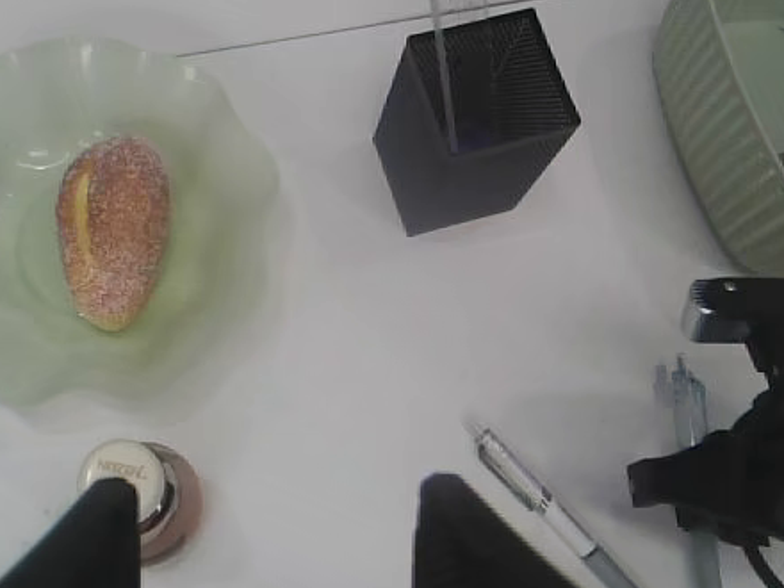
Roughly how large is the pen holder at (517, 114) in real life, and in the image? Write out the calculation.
Physical size ~ 11.5 cm
Edges: (450, 29), (498, 211)
Size in the image = sqrt((498 - 450)**2 + (211 - 29)**2) = 188 px
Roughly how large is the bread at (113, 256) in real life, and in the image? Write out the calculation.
Physical size ~ 10.9 cm
Edges: (113, 138), (113, 330)
Size in the image = 330 - 138 = 192 px
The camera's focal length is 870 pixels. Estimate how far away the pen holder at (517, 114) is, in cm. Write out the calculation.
Depth = focal length * physical size / size in the image = 870 * 11.5 / 188 = 53.2 cm
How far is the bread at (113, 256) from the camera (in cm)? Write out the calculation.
Depth = focal length * physical size / size in the image = 870 * 10.9 / 192 = 49.4 cm
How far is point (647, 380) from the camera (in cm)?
52.2
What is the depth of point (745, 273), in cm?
54.3
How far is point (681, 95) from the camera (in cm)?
54.3
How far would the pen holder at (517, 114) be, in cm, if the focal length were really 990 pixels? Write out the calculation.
Depth = focal length * physical size / size in the image = 990 * 11.5 / 188 = 60.6 cm
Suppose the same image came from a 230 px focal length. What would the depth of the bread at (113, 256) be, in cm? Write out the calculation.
Depth = focal length * physical size / size in the image = 230 * 10.9 / 192 = 13.1 cm
